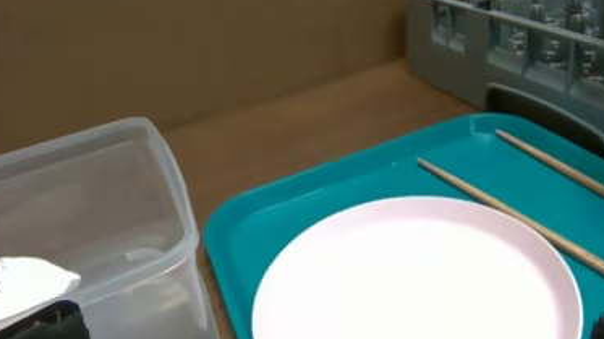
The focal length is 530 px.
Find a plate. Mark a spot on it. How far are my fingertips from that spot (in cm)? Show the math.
Where the fingertips would meet: at (336, 331), depth ~ 9.5 cm
Plate: at (416, 321), depth ~ 30.8 cm
Forward = object depth - fingertip depth = 30.8 - 9.5 = 21.3 cm
Right of the fingertips ~ 4.5 cm
Down from the fingertips ~ 7.0 cm
Distance = sqrt(forward**2 + right**2 + down**2) = sqrt(21.3**2 + 4.5**2 + 7.0**2) = 22.9 cm
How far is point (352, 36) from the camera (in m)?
0.66
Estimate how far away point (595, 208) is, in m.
0.38
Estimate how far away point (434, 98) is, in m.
0.58
